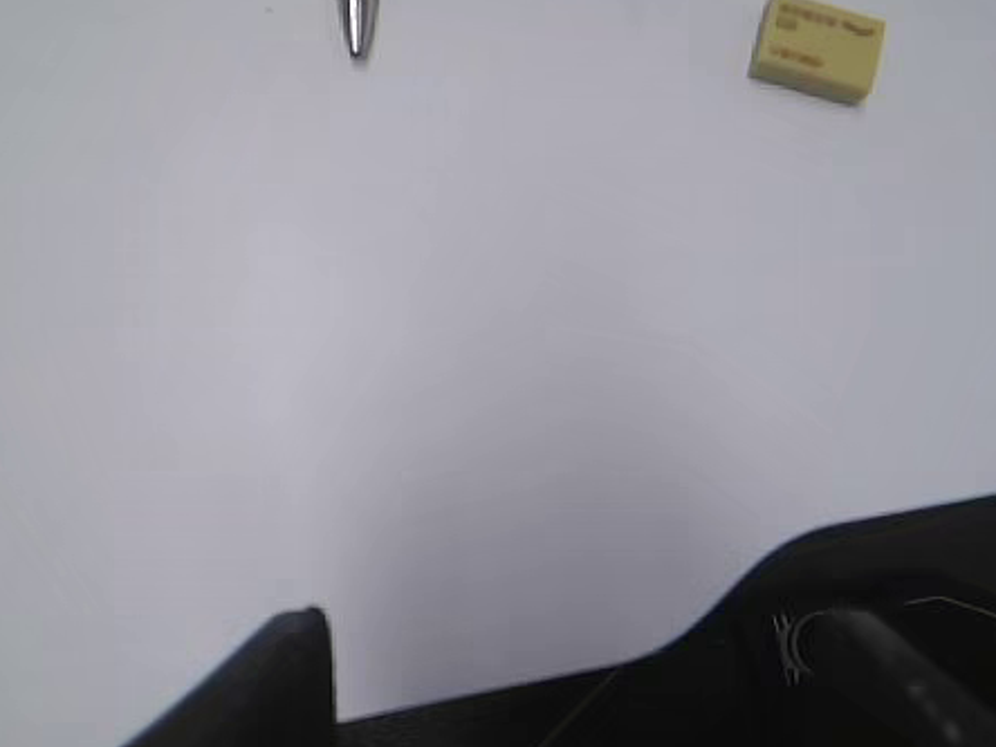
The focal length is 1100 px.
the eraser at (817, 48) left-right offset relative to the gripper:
69 millimetres to the right.
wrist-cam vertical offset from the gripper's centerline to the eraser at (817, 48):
53 millimetres up.
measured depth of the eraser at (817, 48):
298 millimetres.
